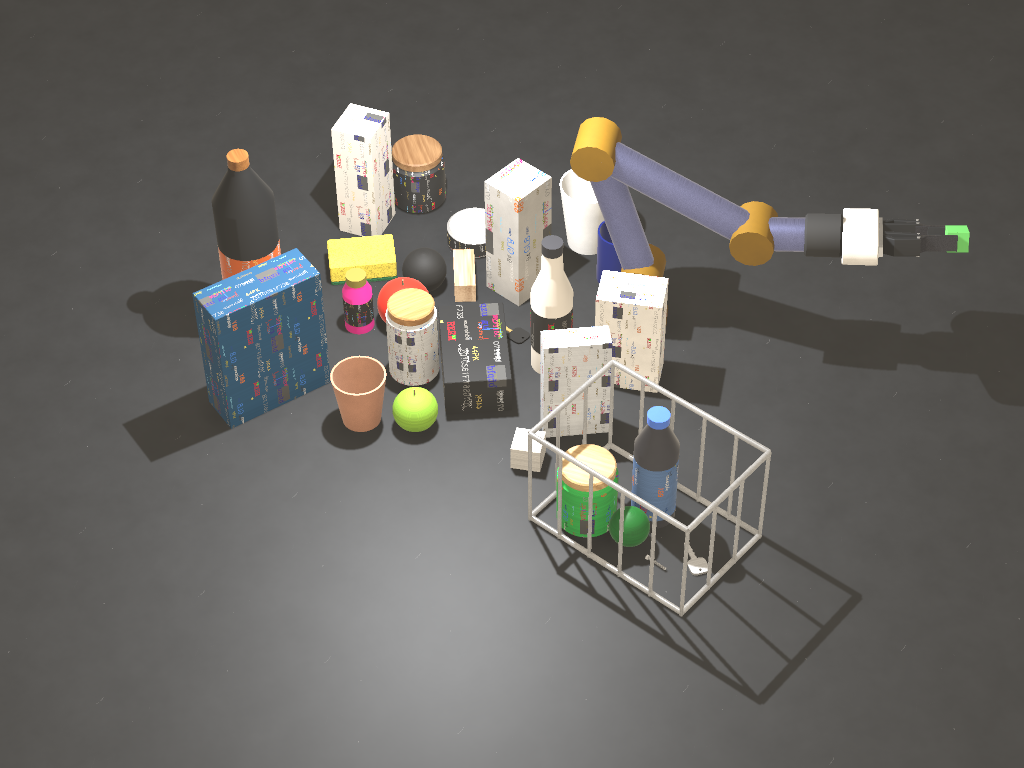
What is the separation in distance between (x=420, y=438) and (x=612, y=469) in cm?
32.4

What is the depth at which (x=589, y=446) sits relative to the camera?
2793 millimetres

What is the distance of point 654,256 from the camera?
303.1cm

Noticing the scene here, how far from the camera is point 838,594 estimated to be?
2749mm

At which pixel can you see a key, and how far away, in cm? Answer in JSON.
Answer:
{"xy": [696, 563], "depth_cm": 278.3}

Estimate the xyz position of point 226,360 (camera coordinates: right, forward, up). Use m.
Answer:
(-0.390, 2.877, 0.032)

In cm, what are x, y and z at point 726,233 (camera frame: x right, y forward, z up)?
(29.7, 291.0, 20.8)

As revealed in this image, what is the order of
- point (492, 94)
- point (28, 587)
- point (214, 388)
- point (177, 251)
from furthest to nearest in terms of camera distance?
1. point (492, 94)
2. point (177, 251)
3. point (214, 388)
4. point (28, 587)

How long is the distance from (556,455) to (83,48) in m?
1.30

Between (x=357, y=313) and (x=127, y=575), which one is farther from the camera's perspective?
(x=357, y=313)

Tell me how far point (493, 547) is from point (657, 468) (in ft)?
0.82

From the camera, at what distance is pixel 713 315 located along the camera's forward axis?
10.250 ft

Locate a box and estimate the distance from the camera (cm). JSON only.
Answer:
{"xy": [475, 358], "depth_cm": 297.3}

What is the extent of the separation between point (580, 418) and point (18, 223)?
3.219 ft

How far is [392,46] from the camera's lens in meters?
3.60

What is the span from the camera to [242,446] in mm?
2944

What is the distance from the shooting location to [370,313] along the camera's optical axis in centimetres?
308.5

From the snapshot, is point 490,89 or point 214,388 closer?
point 214,388

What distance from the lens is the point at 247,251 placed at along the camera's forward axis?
2.97m
